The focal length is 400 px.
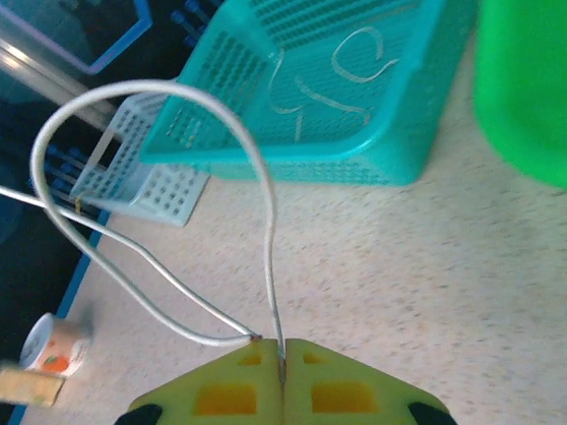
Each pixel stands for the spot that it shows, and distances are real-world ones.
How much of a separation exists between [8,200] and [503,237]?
2.533 ft

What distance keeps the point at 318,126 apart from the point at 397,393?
39.0 centimetres

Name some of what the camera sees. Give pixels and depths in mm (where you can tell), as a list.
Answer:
- cable (268,220)
- pale blue basket (144,184)
- teal basket (358,148): 230 mm

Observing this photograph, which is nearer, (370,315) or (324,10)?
(370,315)

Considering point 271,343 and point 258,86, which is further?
point 258,86

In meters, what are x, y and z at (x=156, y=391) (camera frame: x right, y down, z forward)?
(-0.022, 0.031, 0.067)

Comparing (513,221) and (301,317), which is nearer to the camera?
(513,221)

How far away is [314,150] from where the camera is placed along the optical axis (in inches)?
9.96

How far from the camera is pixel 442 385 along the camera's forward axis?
0.791ft

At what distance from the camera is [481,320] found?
24.4 centimetres

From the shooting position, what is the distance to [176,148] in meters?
0.49

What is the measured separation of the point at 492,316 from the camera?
0.24 m

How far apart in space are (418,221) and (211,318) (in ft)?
0.76

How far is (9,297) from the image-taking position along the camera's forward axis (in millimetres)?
679

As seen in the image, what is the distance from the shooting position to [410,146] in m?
0.28

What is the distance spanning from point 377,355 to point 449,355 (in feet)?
0.16

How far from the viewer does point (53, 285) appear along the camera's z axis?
2.406 feet

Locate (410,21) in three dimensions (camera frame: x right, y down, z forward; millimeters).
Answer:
(130, -196, 409)
